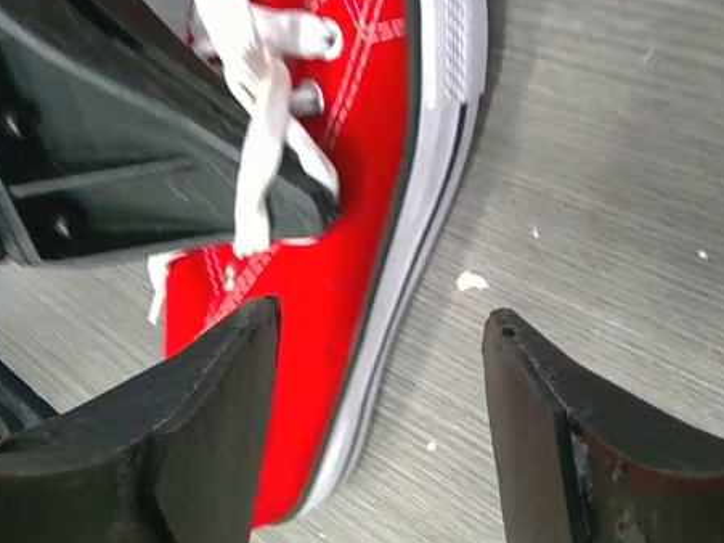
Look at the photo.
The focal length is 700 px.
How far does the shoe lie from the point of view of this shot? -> approximately 17.4 centimeters
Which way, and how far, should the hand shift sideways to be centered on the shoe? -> left: 1.0 centimeters
